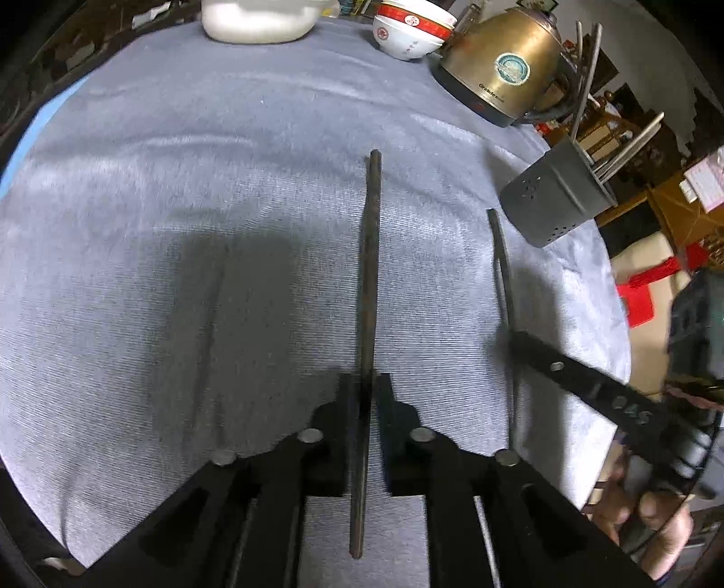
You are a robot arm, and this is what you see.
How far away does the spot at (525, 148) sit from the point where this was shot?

~336 millimeters

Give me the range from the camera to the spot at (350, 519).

~108 millimeters

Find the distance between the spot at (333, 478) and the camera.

~63 millimeters

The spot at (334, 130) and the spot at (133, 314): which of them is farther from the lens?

the spot at (334, 130)

